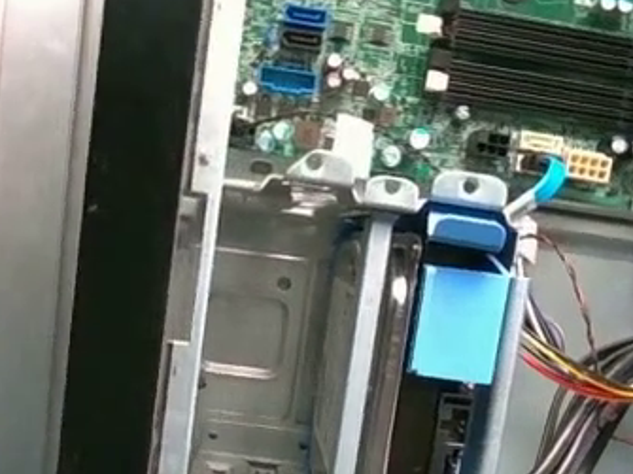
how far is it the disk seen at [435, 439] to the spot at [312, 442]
about 12.1 cm
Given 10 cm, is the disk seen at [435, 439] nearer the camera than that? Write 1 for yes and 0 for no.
0
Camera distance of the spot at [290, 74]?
about 31.0 cm
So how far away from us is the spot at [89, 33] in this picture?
about 32.7 cm
